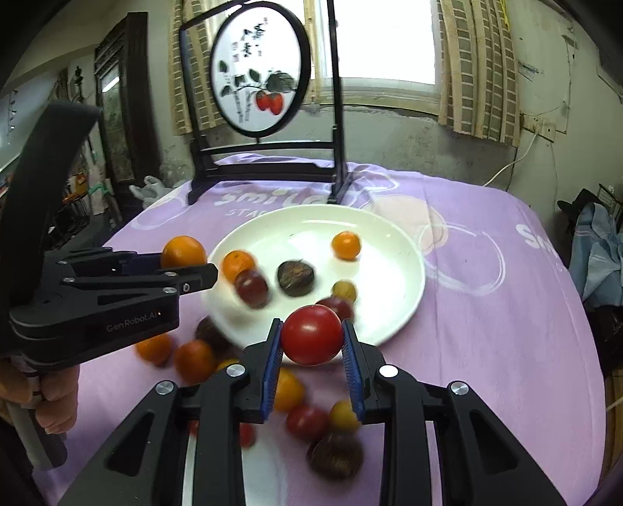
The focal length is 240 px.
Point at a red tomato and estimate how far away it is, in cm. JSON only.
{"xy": [312, 338], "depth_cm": 10.2}
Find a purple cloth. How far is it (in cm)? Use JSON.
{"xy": [500, 322], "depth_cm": 20.5}
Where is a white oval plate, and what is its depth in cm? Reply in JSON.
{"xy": [388, 274], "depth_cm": 27.9}
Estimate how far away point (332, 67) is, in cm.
29.1
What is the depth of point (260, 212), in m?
0.41
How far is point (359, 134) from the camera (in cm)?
91.9
